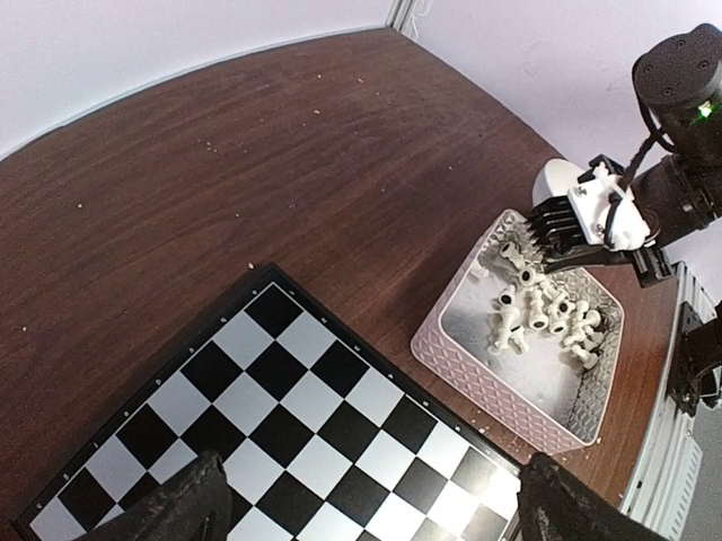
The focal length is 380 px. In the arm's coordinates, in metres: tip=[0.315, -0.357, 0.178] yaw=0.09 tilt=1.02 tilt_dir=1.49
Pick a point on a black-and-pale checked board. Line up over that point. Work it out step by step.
Black-and-pale checked board: pixel (336, 450)
Spot straight below the gripper: (309, 487)
Offset right in the image ≈ 0.016 m
Offset up in the image ≈ 0.027 m
Image right, in the arm's axes = (cos(yaw), sin(yaw)) = (cos(0.09), sin(0.09)) = (0.996, 0.090)
Image up, in the arm's axes = (-sin(yaw), cos(yaw)) = (-0.090, 0.996)
Move = offset right × image right + offset up × image up = 0.016 × (0.996, 0.090) + 0.027 × (-0.090, 0.996) = (0.014, 0.028) m
Target = tip + move = (0.315, -0.357) + (0.014, 0.028) = (0.329, -0.329) m
Length of the move = √(0.014² + 0.028²) = 0.031 m
Already lined up (within 0.02 m)? 0.031 ≥ 0.02, so no
